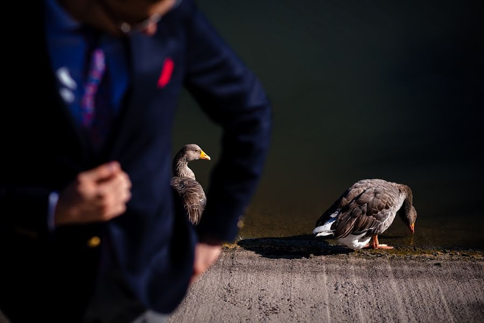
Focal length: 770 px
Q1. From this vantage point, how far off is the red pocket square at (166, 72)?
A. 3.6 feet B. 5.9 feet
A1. B

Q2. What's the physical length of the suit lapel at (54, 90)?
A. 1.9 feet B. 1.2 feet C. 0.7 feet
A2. B

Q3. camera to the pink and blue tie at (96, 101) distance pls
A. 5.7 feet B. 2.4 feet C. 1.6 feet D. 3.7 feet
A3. A

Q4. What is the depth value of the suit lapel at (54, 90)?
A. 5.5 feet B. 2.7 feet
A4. A

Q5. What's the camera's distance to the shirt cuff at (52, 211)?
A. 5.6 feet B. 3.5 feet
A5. A

